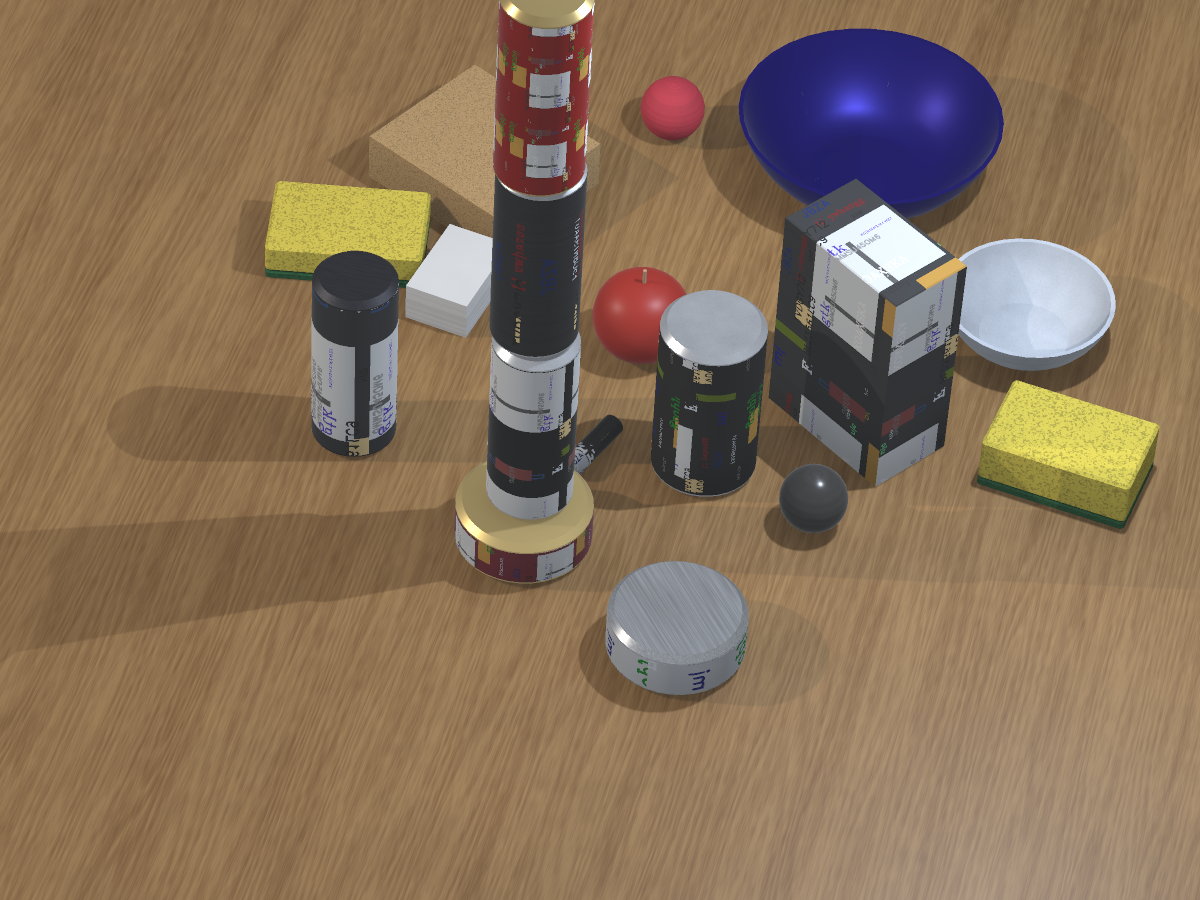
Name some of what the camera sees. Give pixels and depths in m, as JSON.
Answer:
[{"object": "box", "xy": [866, 331], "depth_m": 3.092}, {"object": "ball", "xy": [672, 108], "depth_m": 3.356}]

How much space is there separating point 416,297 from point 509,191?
34.8 centimetres

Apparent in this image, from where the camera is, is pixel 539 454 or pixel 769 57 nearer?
pixel 539 454

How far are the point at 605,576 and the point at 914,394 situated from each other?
223mm

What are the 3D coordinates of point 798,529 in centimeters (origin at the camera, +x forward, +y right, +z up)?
(312.6, 12.3, -4.9)

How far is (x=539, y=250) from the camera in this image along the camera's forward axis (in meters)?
2.923

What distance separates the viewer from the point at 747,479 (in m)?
3.156

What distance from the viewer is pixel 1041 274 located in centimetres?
328.3

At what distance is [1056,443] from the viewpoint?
10.318ft

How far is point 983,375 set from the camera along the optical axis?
324.0 cm

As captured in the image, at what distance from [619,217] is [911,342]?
0.311 m

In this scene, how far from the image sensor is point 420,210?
3287 millimetres

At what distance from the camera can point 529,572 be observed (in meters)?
3.081

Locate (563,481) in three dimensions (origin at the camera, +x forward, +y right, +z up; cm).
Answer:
(306.7, -2.2, -1.9)

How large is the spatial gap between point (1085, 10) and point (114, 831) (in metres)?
0.986

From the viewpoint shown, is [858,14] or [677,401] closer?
[677,401]

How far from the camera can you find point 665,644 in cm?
301.5

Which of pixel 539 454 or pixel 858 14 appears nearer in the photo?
pixel 539 454
